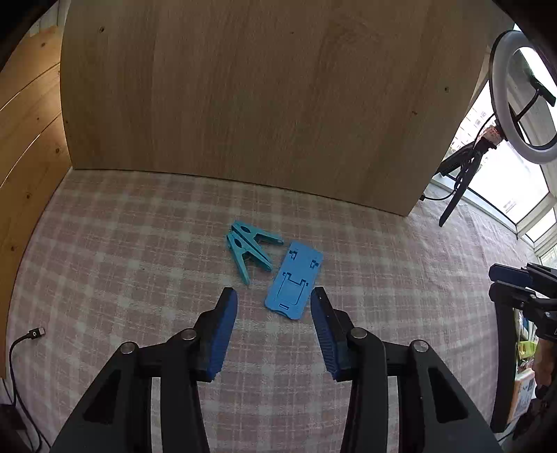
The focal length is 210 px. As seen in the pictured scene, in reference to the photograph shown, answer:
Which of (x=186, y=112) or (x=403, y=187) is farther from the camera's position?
(x=403, y=187)

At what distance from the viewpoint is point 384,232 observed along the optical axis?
28.2 cm

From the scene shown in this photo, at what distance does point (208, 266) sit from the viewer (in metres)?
0.205

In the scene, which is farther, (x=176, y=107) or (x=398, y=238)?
(x=398, y=238)

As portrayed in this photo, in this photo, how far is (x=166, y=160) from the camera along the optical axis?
0.230 metres

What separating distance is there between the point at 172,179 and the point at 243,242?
0.442 feet

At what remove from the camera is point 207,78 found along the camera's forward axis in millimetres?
163

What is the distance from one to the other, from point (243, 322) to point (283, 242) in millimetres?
98

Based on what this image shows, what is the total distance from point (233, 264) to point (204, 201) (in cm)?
8.8

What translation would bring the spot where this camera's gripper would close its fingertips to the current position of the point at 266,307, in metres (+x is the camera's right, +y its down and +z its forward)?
(-0.008, 0.033, 0.065)

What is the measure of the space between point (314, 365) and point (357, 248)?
15.0cm

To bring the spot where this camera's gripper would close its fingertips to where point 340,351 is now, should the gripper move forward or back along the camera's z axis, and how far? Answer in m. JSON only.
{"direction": "back", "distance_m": 0.062}

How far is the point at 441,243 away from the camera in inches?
12.09

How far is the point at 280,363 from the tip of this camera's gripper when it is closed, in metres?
0.090

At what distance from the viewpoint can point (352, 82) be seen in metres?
0.166

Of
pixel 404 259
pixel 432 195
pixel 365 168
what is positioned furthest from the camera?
pixel 432 195

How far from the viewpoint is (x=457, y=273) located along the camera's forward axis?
28.0 centimetres

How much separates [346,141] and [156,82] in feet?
0.732

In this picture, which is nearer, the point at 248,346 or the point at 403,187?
the point at 248,346

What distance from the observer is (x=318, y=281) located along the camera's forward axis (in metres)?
0.221

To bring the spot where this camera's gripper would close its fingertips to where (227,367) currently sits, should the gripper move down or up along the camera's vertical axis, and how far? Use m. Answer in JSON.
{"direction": "down", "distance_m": 0.079}

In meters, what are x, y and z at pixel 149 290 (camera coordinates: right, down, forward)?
(-0.121, 0.052, 0.177)

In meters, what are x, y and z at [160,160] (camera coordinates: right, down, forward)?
(-0.143, -0.094, 0.228)

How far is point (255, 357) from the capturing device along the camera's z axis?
169 millimetres

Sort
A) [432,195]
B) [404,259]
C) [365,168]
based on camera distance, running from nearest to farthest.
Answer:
1. [365,168]
2. [404,259]
3. [432,195]

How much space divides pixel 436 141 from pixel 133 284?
1.295 ft

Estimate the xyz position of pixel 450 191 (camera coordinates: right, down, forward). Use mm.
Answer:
(456, -116, 409)
